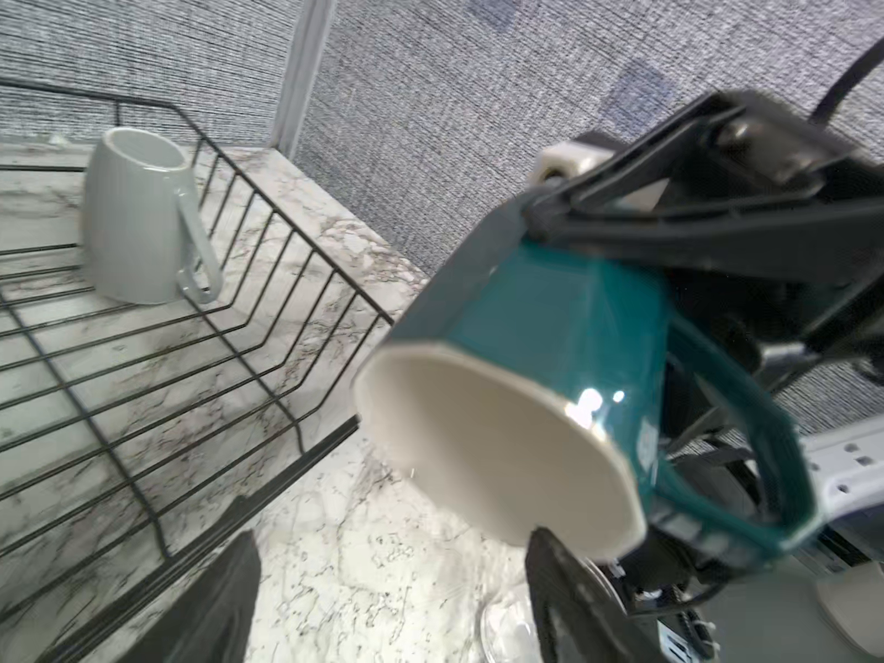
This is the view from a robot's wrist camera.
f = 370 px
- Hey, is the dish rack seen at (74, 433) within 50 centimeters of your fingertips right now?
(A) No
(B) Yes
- B
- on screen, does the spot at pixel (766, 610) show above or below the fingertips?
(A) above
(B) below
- B
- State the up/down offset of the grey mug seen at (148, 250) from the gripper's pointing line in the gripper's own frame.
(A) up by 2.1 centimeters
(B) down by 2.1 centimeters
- A
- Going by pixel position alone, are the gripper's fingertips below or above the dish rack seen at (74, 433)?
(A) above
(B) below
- B
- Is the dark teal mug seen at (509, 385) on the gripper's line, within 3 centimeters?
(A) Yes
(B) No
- B
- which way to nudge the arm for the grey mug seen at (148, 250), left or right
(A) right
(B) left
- B
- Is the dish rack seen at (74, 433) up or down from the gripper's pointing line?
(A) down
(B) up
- A
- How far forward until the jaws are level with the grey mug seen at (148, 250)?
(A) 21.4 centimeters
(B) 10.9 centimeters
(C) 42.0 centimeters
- A
